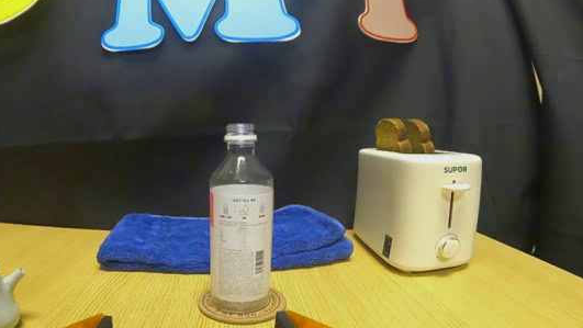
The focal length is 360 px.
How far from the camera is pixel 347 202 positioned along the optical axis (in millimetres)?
641

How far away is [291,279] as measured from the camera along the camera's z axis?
40.9 centimetres

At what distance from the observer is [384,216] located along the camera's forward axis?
46.4 centimetres

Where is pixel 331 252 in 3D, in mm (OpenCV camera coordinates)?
(58, 133, 459)

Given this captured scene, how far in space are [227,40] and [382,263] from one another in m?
0.469

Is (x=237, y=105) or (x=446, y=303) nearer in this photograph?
(x=446, y=303)

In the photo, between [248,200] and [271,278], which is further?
[271,278]

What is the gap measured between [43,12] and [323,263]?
69.1cm

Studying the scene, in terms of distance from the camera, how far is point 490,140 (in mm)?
730

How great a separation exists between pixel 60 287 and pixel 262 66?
0.490m

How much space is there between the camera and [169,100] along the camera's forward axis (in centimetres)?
54.9

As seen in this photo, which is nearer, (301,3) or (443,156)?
(443,156)

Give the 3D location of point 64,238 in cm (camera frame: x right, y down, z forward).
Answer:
(-36.6, 14.3, 47.7)

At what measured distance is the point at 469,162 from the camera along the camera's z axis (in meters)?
0.403

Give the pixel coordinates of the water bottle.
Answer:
[240,233]

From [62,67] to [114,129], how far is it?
0.556ft

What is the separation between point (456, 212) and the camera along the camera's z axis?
40.3cm

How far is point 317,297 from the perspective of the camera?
0.358m
